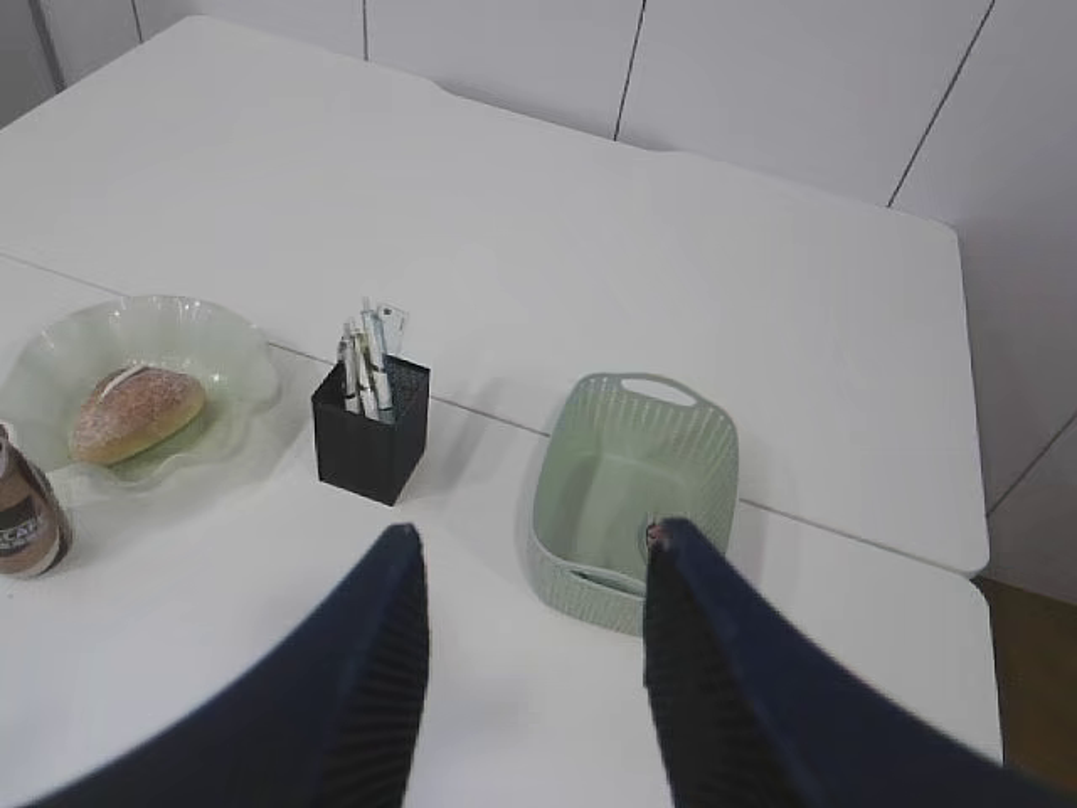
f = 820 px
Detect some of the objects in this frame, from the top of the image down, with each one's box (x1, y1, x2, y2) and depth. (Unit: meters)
pale green bowl: [0, 296, 279, 486], 0.718 m
white marker: [338, 330, 360, 414], 0.686 m
black pen holder: [311, 357, 429, 505], 0.685 m
bread roll: [71, 365, 205, 465], 0.686 m
green plastic basket: [527, 374, 739, 635], 0.784 m
brown jar: [0, 424, 72, 577], 0.603 m

